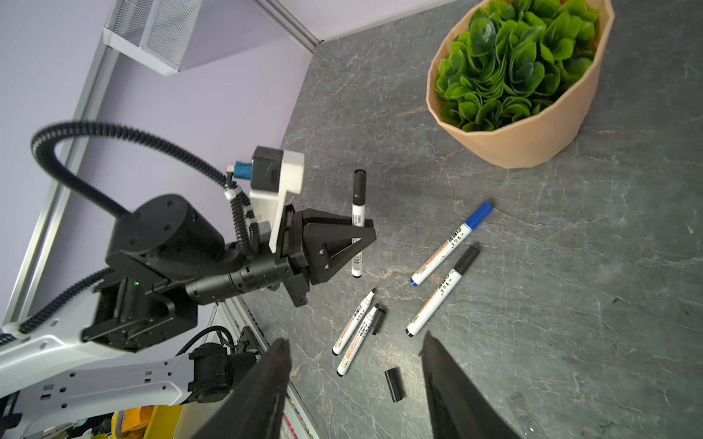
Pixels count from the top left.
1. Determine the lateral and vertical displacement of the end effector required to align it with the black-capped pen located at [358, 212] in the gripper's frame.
right by 6 millimetres, down by 33 millimetres
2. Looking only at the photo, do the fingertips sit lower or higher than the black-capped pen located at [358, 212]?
lower
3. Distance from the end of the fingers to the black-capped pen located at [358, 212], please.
about 177 millimetres
